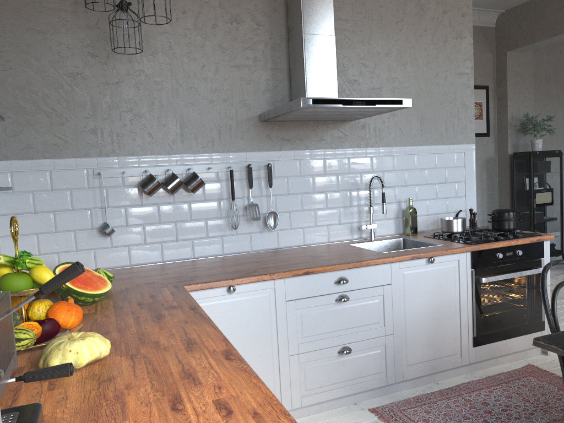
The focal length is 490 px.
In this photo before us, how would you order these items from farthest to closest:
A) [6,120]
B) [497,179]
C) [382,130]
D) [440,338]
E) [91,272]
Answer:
[497,179] > [382,130] > [440,338] > [6,120] > [91,272]

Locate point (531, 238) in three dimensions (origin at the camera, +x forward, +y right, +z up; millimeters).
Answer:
(3231, 1511, -181)

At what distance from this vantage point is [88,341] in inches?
54.1

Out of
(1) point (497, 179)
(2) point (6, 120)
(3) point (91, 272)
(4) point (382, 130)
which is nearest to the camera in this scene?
(3) point (91, 272)

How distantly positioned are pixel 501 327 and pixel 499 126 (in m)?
4.10

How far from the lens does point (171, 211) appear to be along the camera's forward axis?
3.02m

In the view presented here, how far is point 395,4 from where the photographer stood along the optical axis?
11.9 ft

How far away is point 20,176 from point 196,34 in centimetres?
133

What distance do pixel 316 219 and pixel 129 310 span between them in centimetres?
169

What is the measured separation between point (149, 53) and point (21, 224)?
4.07ft

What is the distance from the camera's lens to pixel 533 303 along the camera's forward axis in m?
3.29

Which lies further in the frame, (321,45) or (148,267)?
(321,45)

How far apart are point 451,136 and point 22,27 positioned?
301cm

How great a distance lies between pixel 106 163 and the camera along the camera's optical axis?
9.40 ft

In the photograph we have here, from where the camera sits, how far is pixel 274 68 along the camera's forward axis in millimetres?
3280

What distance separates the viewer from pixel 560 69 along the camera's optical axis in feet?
23.0

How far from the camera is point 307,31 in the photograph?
122 inches

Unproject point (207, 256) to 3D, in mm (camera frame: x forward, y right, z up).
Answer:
(3136, -615, -289)

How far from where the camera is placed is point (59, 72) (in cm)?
278

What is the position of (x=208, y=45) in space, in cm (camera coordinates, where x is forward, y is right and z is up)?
(310, -60, 106)

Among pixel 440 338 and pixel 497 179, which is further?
pixel 497 179

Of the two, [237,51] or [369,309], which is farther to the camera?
[237,51]

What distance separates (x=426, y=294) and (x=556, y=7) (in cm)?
449
